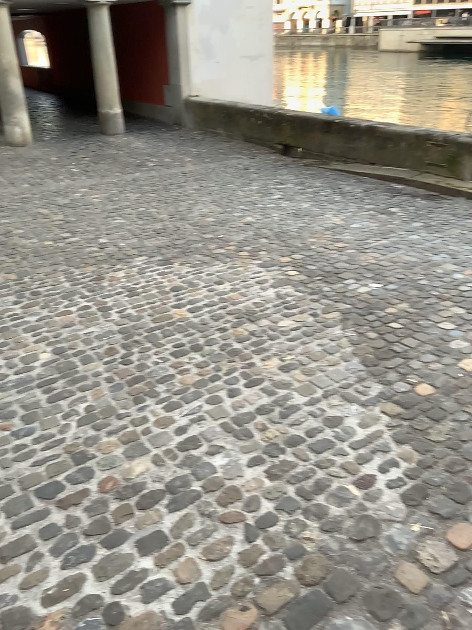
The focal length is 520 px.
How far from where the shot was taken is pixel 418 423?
2.32 m

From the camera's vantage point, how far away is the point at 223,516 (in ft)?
6.08

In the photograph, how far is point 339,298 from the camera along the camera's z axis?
3518 mm

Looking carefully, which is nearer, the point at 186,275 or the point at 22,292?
the point at 22,292

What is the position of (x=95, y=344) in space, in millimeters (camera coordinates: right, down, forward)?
(-789, 175, 2936)

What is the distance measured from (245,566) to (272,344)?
4.73 ft

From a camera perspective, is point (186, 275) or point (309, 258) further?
point (309, 258)

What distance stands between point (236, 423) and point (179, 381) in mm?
439

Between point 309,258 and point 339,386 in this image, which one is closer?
point 339,386

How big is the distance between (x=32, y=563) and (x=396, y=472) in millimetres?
1339

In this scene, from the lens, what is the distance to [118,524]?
1.83 meters

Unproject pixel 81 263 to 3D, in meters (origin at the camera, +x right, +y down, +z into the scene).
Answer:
(-1.21, -0.39, 4.06)

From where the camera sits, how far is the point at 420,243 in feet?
14.8

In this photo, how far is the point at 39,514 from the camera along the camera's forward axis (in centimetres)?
187

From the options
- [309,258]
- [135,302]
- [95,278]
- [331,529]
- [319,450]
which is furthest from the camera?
[309,258]

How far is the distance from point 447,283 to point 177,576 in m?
2.89

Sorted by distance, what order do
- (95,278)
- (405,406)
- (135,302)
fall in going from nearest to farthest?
(405,406) < (135,302) < (95,278)

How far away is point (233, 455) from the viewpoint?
7.01ft

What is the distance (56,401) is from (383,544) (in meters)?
1.55

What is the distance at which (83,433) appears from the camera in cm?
226

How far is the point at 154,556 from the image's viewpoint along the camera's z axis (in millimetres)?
1714

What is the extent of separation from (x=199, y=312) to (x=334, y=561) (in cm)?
190

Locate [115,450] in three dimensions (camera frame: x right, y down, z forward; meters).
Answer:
(-0.50, 0.57, 2.17)
